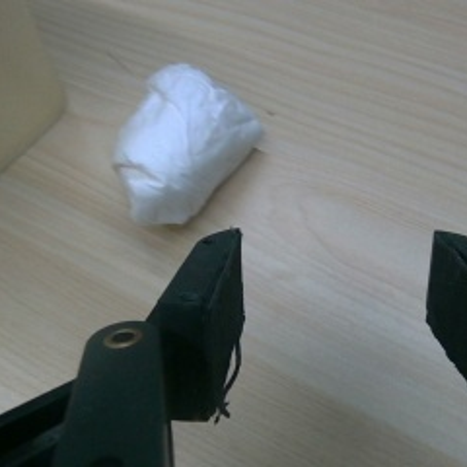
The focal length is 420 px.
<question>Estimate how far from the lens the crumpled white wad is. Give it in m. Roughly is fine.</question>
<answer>around 0.15 m</answer>
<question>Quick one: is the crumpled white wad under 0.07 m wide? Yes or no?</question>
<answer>yes</answer>
